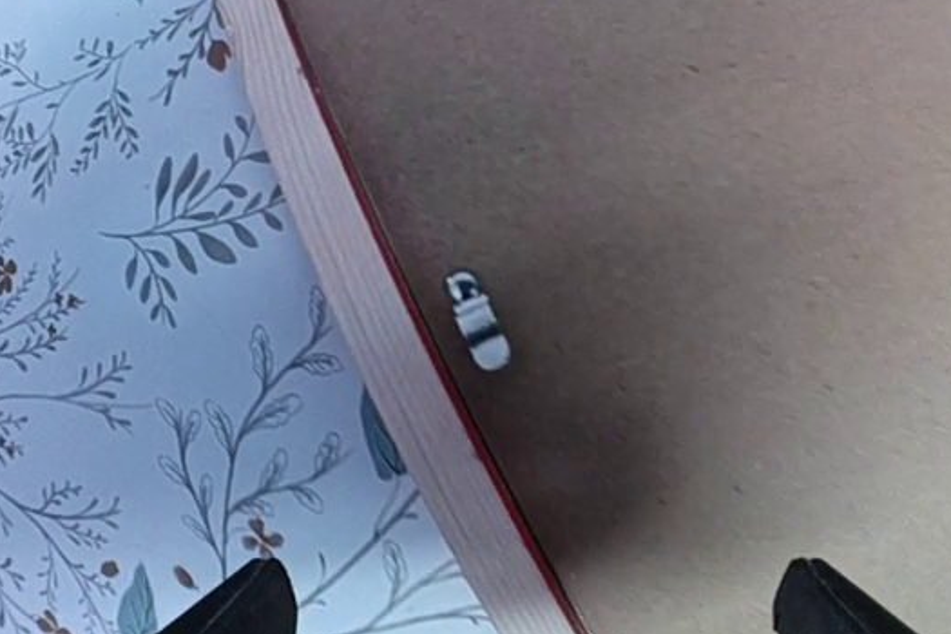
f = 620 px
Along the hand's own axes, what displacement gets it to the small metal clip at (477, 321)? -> 1.3 cm to the left, then 2.4 cm up, then 5.4 cm forward
